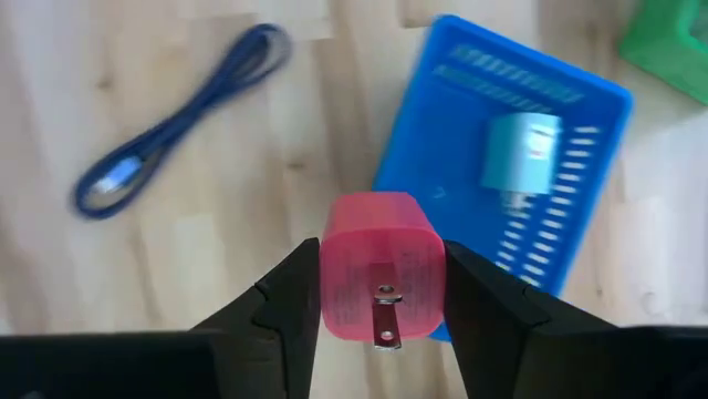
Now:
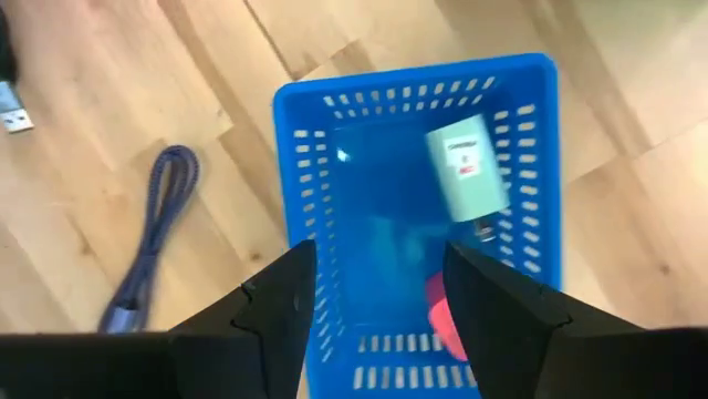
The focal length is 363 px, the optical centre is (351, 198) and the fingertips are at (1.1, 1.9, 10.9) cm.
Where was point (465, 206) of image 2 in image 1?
[520, 180]
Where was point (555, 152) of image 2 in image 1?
[605, 166]
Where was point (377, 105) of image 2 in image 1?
[480, 74]
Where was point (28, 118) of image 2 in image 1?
out of view
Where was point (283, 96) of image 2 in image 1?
[448, 23]
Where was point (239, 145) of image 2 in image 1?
[332, 55]
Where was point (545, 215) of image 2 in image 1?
[578, 213]
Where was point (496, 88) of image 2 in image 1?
[572, 103]
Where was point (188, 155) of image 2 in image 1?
[278, 42]
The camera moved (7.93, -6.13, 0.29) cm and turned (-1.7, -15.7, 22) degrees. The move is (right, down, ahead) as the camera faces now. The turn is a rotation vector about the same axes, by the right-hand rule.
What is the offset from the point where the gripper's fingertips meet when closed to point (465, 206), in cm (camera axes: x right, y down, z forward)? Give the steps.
Same point in image 1: (520, 180)
Lens distortion: small
With the camera's turn undone = (520, 180) rotated by (1.7, 15.7, -22) degrees = (634, 70)
Shift in x = 634 - 465 = 169 px
Pixels from centre = 634 - 351 = 283 px
Depth = (focal length · move right - pixels from centre · move ahead) / shift = (363 · 7.93 - 283 · 0.29) / 169 = (2878.59 - 82.07) / 169 = 2796.52 / 169 = 16.5 cm
Right of the camera = (x - centre x) · depth / focal length = (465 - 351) · 16.5 / 363 = 5.2 cm
Down from the camera = (y - centre y) · depth / focal length = (206 - 198) · 16.5 / 363 = 0.4 cm
From the fingertips = (right, down, depth) - fingertips = (5.2, 0.4, 16.5) - (1.1, 1.9, 10.9) = (4.1, -1.5, 5.6) cm
Between the fingers? no
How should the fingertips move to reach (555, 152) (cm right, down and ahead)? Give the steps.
Same point in image 1: (605, 166)
Lens distortion: small
With the camera's turn undone = (605, 166) rotated by (1.7, 15.7, -22) degrees = (748, 3)
Shift in x = 748 - 555 = 193 px
Pixels from centre = 748 - 351 = 397 px
Depth = (focal length · move right - pixels from centre · move ahead) / shift = (363 · 7.93 - 397 · 0.29) / 193 = (2878.59 - 115.13) / 193 = 2763.46 / 193 = 14.3 cm
Right of the camera ≈ 8.2 cm
Down from the camera ≈ -1.8 cm
From the fingertips = (right, down, depth) - fingertips = (8.2, -1.8, 14.3) - (1.1, 1.9, 10.9) = (7.1, -3.7, 3.4) cm
Between the fingers? no
